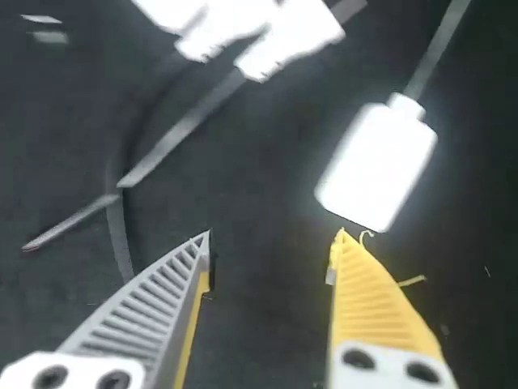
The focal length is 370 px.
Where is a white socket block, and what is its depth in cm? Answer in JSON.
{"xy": [376, 166], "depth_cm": 14.2}
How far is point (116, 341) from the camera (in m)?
0.080
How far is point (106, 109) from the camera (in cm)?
15.8
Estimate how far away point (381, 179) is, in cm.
14.4
